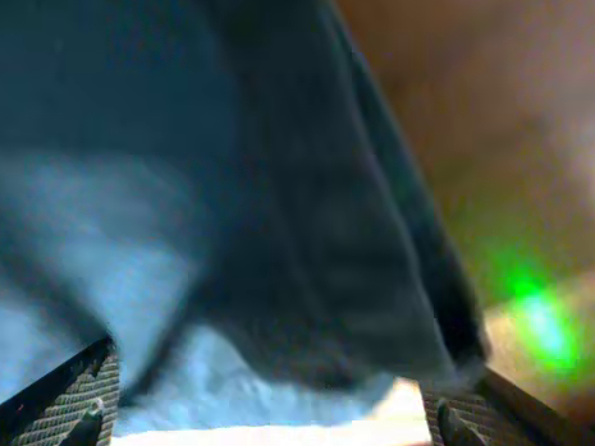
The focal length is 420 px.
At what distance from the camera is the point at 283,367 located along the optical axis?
0.313 ft

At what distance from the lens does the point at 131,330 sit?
8.9cm

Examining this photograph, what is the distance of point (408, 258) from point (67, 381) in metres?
0.063

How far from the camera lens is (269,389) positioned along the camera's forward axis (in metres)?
0.102

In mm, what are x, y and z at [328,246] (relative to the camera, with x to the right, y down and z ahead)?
(5, 4, 71)

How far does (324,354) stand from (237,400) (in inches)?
1.17

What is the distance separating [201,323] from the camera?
0.284 ft

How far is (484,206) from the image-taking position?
6.7cm

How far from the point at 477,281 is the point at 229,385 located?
0.202 ft

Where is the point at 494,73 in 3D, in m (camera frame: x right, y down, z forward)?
(0.024, -0.018, 0.051)

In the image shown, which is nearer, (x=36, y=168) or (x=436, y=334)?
(x=36, y=168)

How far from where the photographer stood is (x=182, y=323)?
8.7 centimetres

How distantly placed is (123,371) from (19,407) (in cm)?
4.0

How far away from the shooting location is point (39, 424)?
0.198 feet

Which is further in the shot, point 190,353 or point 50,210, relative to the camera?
point 190,353

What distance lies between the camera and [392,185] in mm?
62

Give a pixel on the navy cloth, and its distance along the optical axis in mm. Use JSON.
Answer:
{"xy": [283, 234], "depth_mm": 70}
